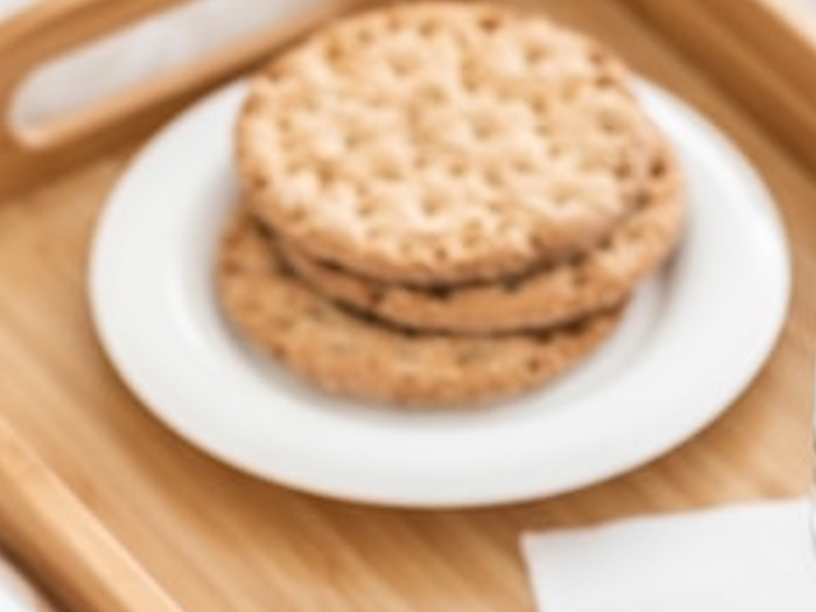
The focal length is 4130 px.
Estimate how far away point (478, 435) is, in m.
1.047
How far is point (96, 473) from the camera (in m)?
1.067
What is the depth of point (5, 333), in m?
1.098
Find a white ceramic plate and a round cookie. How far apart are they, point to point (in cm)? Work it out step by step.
White ceramic plate: pixel (436, 449), depth ≈ 104.4 cm
Round cookie: pixel (443, 141), depth ≈ 107.9 cm
Offset across the image ≈ 8.1 cm
Depth offset = 107.9 − 104.4 = 3.5 cm
Total distance = √(offset across the image² + depth offset²) = √(8.1² + 3.5²) = 8.8 cm
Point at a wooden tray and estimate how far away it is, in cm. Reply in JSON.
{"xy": [439, 592], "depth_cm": 104.8}
